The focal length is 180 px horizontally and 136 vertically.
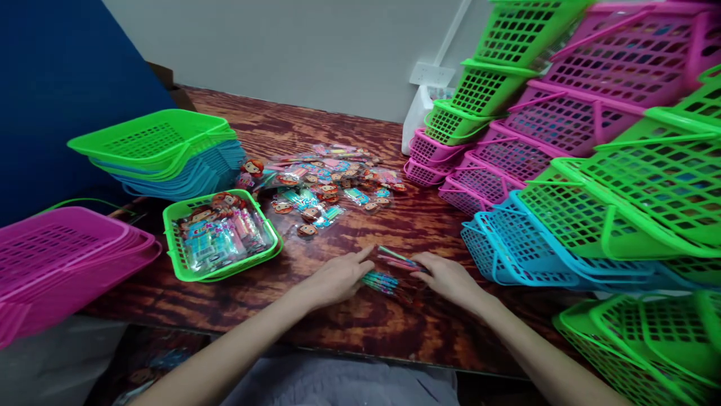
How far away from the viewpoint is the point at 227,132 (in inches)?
14.70

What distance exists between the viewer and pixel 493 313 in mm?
244

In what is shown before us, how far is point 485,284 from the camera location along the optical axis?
40.3 centimetres

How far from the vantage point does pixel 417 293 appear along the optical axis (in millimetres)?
359

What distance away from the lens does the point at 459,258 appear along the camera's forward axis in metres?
0.442

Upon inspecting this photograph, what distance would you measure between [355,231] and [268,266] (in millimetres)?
214

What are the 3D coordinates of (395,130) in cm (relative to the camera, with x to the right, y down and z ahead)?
(22.2, -52.5, 96.0)

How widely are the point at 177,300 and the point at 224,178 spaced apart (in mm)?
324

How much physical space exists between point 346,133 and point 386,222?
25.49 inches

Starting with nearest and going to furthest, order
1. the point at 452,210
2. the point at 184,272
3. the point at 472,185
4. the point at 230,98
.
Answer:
the point at 184,272, the point at 472,185, the point at 452,210, the point at 230,98

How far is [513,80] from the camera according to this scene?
12.57 inches

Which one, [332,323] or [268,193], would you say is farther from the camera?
[268,193]

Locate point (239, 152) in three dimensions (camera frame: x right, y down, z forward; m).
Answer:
(-0.288, -0.167, 0.436)

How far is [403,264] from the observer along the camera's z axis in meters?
0.359

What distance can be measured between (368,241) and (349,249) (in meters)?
0.052

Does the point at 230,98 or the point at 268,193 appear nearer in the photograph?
the point at 268,193

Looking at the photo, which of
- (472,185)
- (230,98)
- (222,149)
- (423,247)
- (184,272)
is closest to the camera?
(184,272)

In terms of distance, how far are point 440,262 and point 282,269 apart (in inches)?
12.12

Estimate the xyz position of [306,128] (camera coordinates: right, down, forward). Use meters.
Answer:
(-0.228, -0.455, 0.817)

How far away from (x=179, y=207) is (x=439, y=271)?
0.501 m

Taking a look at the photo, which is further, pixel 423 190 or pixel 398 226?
pixel 423 190

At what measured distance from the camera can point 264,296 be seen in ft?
1.055

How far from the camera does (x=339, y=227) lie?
0.447 metres
